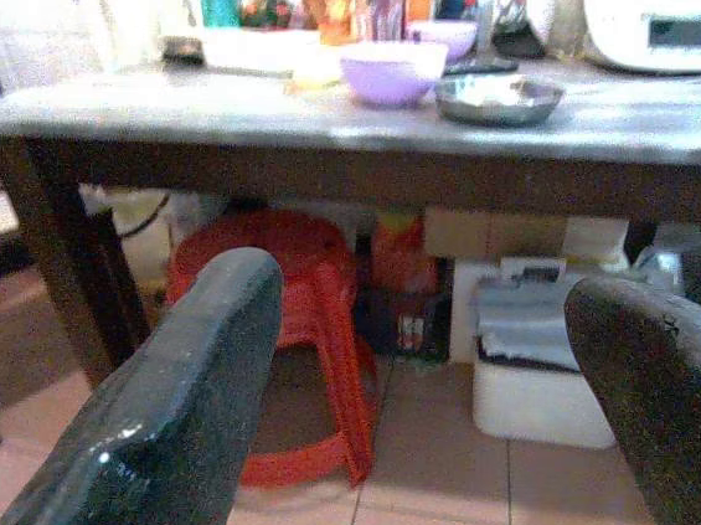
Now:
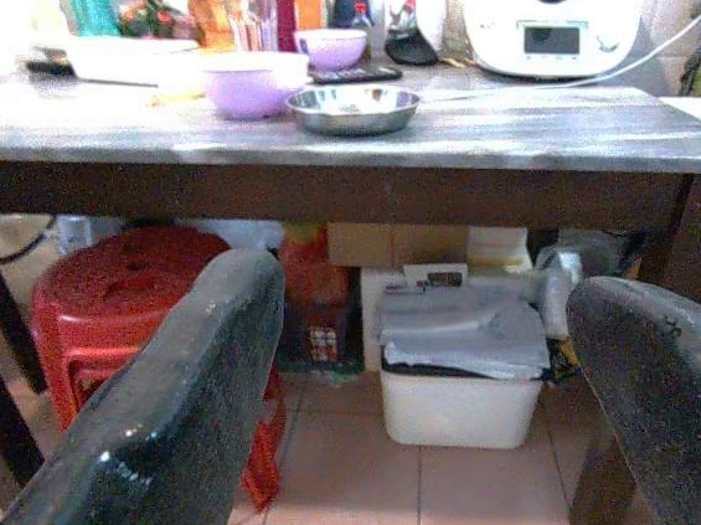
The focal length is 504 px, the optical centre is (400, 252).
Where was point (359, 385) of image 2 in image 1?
[444, 375]
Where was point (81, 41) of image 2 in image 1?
[211, 32]
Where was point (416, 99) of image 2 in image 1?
[559, 92]
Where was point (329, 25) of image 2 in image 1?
[437, 18]
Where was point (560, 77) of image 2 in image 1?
[685, 72]
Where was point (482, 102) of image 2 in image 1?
[612, 96]
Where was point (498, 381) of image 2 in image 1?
hidden
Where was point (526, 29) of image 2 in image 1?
[651, 22]
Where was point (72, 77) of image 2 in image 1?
[202, 66]
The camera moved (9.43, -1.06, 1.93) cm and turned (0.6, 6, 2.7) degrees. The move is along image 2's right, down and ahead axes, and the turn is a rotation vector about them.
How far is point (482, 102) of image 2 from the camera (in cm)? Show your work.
In image 1: (612, 96)
Lens distortion: small
Corrected for the turn = (612, 96) rotated by (-0.6, -6, -2.7) degrees = (545, 99)
Parallax in x = 545 - 482 = 63 px
Pixels from centre = 545 - 400 = 145 px
Depth = (focal length * move right - pixels from centre * move ahead) / parallax = (504 * 9.43 - 145 * 1.93) / 63 = (4752.72 - 279.85) / 63 = 4472.87 / 63 = 71.0 cm
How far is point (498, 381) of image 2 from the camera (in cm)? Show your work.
In image 1: hidden, so can't triangulate
Depth ~ 94.9 cm
